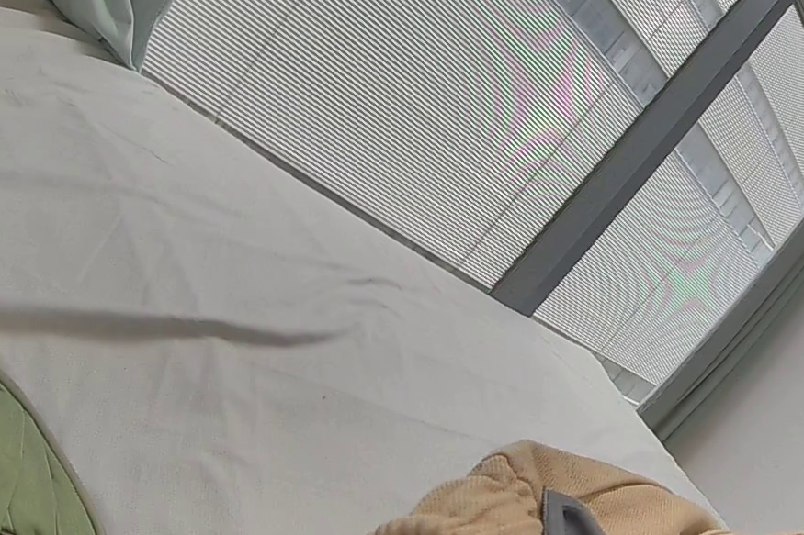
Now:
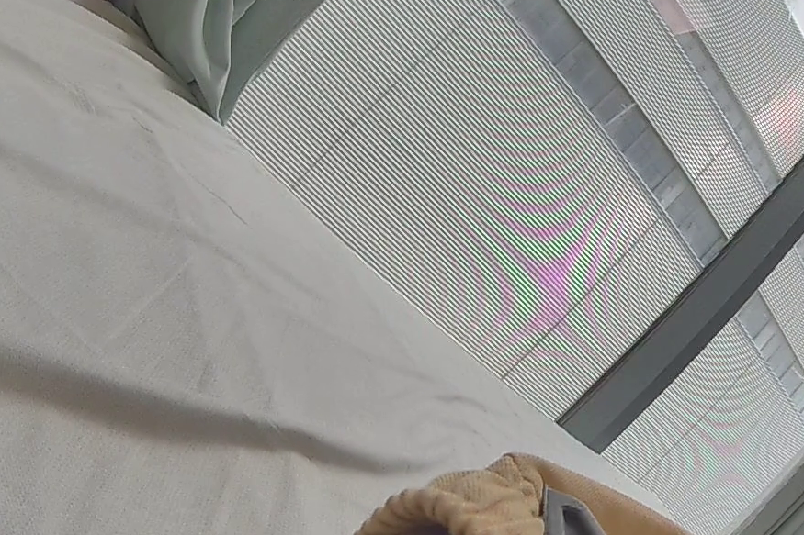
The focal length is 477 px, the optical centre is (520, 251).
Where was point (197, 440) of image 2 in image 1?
[144, 338]
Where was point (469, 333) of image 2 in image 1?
[396, 219]
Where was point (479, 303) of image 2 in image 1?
[401, 191]
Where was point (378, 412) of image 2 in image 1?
[289, 300]
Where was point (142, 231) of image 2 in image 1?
[84, 197]
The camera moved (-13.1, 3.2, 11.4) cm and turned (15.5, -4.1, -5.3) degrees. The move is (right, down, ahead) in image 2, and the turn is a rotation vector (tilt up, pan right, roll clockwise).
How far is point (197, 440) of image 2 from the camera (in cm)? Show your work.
Same point in image 1: (144, 338)
Lens distortion: too large to triangulate
Depth ≈ 23.8 cm
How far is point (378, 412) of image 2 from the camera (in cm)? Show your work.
Same point in image 1: (289, 300)
Lens distortion: too large to triangulate
Depth ≈ 47.4 cm
